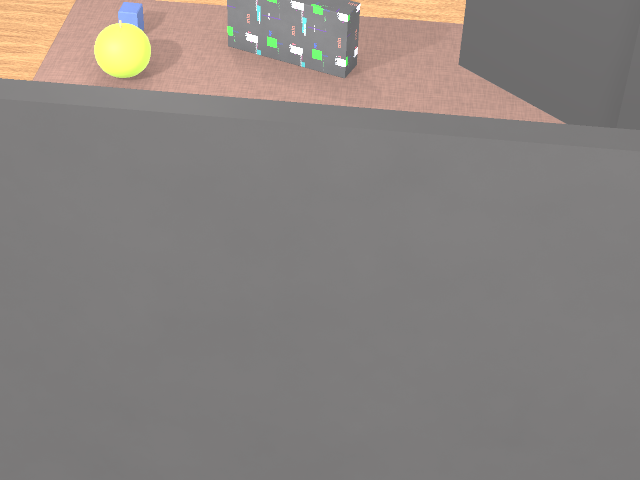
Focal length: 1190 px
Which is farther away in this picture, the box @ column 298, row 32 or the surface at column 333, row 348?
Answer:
the box @ column 298, row 32
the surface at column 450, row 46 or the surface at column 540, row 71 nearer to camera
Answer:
the surface at column 540, row 71
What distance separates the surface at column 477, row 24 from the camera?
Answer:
137 centimetres
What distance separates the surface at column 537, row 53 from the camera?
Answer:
132 centimetres
